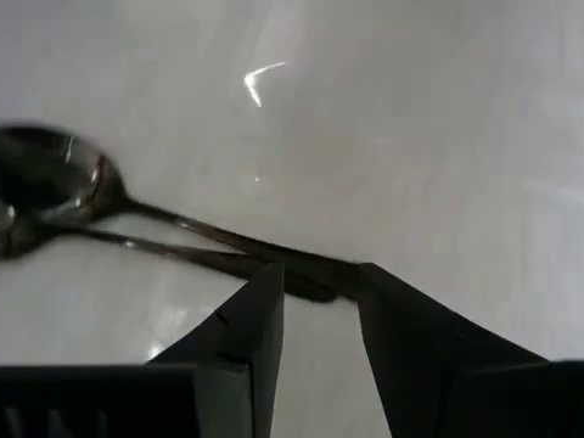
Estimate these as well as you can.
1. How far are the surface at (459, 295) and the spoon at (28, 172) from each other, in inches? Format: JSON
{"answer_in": 7.2}
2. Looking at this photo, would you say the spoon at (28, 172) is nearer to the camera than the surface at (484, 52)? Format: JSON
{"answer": true}
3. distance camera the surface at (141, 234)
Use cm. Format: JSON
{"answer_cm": 16.4}
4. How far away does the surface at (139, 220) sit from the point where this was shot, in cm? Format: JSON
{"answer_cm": 16.6}
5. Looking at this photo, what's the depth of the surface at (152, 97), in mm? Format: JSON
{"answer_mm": 186}
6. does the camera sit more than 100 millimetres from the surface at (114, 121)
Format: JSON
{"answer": true}
